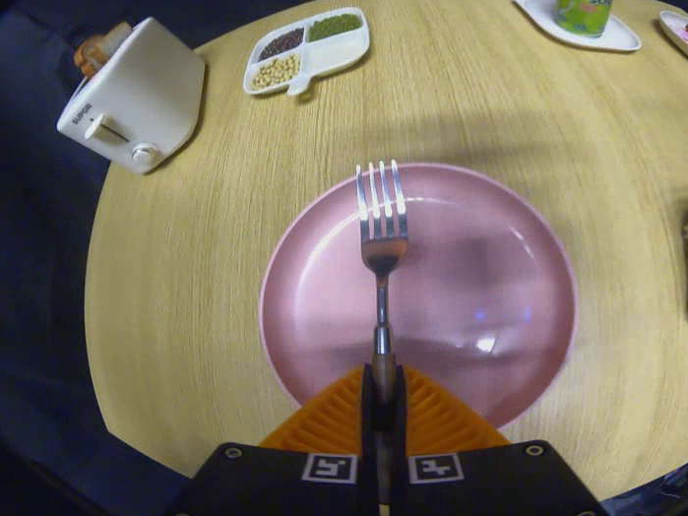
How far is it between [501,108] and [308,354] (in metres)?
0.27

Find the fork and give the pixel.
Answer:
(382, 227)

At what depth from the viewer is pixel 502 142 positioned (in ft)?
0.70

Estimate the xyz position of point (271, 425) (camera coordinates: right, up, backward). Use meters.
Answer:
(-0.067, -0.164, -0.237)

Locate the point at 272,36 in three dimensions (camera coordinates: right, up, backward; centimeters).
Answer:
(-11.6, 35.3, -34.7)

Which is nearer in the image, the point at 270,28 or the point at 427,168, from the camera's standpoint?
the point at 427,168

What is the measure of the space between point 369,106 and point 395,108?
26 millimetres

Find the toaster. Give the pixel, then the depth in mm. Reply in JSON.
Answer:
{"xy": [134, 97], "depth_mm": 244}

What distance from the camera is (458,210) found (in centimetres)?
20.8

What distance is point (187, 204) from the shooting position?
328 millimetres

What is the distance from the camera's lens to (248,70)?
326 mm

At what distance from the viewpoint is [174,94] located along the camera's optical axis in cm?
29.7

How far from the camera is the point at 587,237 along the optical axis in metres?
0.18

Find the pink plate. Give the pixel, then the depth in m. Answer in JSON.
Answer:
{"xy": [475, 287], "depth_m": 0.196}

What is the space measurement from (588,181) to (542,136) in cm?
5.6

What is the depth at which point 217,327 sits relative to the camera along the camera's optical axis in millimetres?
276

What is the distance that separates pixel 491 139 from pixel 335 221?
14.4 cm

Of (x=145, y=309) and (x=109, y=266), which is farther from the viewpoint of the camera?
(x=109, y=266)

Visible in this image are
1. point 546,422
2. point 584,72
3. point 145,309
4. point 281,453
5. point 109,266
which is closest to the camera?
point 281,453

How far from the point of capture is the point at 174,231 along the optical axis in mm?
327
